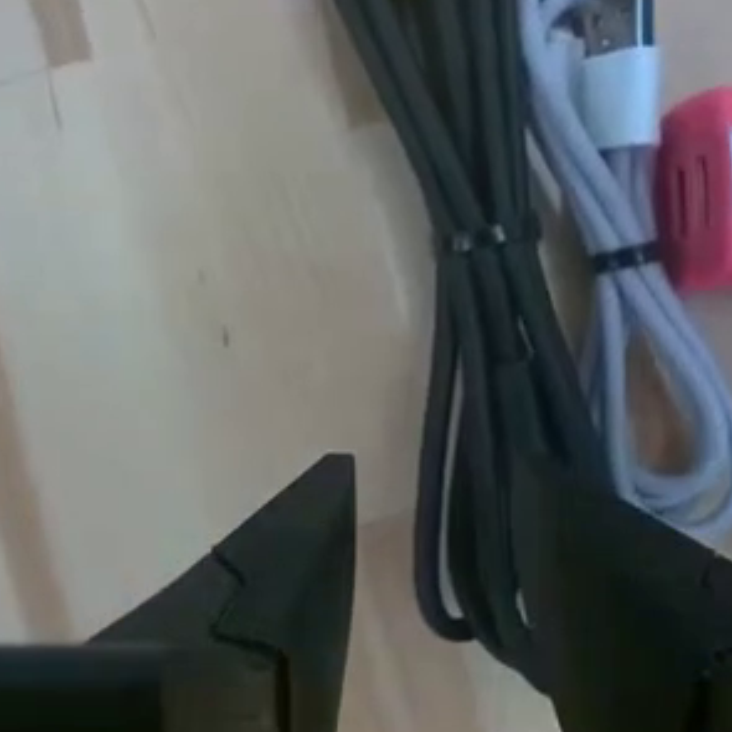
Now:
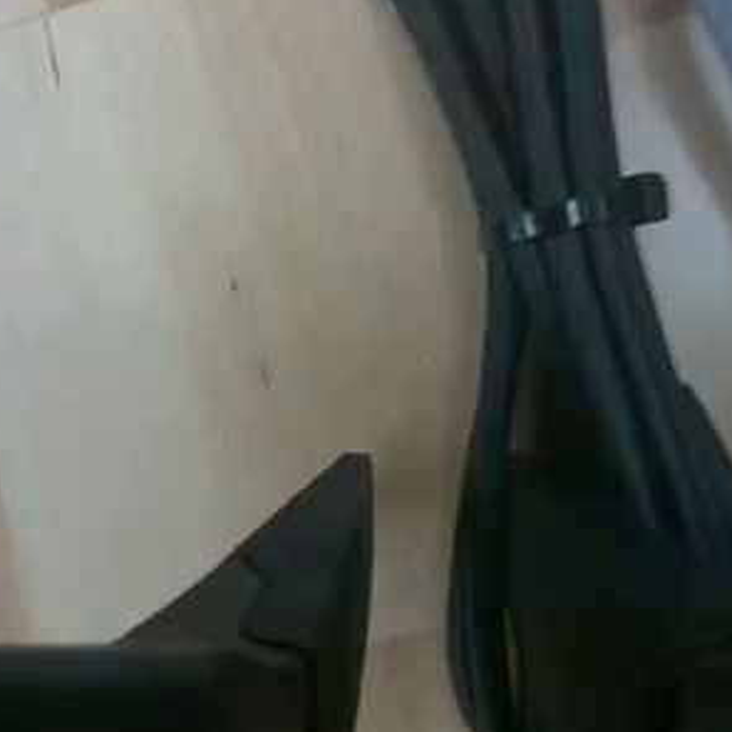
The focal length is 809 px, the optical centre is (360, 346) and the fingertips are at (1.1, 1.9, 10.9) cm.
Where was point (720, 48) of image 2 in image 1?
[531, 123]
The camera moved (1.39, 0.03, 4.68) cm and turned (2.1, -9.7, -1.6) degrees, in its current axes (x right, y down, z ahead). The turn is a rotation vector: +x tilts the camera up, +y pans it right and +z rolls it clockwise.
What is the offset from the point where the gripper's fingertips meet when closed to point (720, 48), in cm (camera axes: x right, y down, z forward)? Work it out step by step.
In image 1: (531, 123)
Lens distortion: small
Corrected for the turn = (531, 123) rotated by (-2.1, 9.7, 1.6) degrees = (685, 151)
Disparity in y = 151 - 48 = 103 px
Pixels from centre = 151 - 346 = -195 px
Depth = (focal length × move down - pixels from centre × move ahead) / disparity = (809 × 0.03 - (-195) × 4.68) / 103 = (24.27 - (-912.6)) / 103 = 936.87 / 103 = 9.1 cm
Right of the camera = (x - centre x) × depth / focal length = (720 - 360) × 9.1 / 809 = 4.0 cm
Down from the camera = (y - centre y) × depth / focal length = (48 - 346) × 9.1 / 809 = -3.4 cm
Offset = (right, down, depth) - fingertips = (4.0, -3.4, 9.1) - (1.1, 1.9, 10.9) = (2.9, -5.3, -1.8) cm
Between the fingers? no
